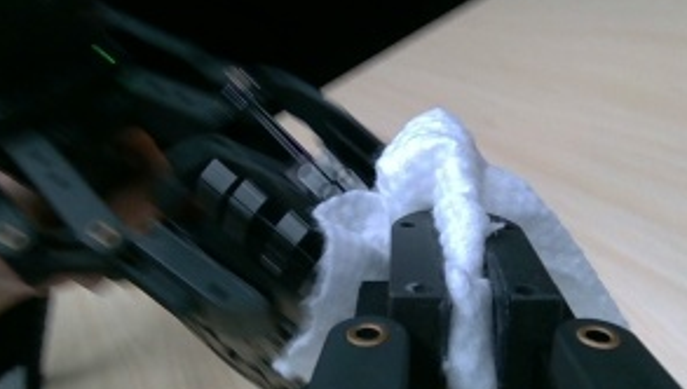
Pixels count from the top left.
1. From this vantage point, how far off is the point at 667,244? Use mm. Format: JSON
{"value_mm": 223}
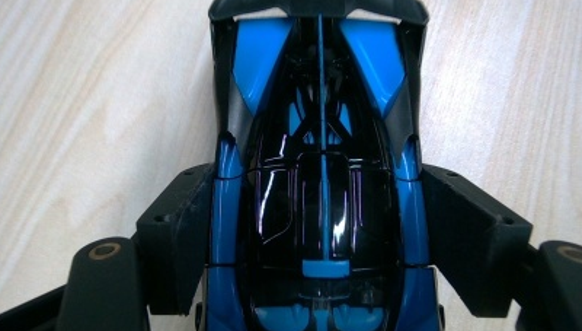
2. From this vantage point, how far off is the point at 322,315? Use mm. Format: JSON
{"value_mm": 74}
